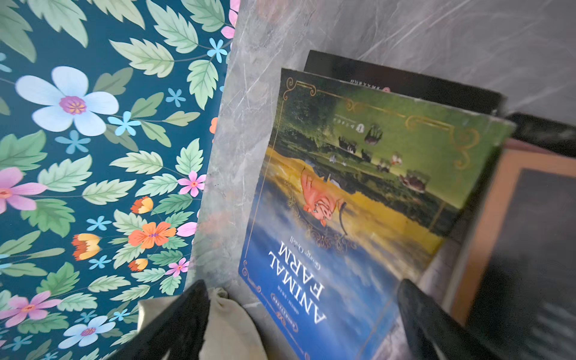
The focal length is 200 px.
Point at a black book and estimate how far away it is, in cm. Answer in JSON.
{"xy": [405, 81], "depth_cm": 13.1}
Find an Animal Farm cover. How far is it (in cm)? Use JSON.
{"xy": [358, 202], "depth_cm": 13.0}
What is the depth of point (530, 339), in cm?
7.4
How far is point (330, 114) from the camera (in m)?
0.142
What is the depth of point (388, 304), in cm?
11.7
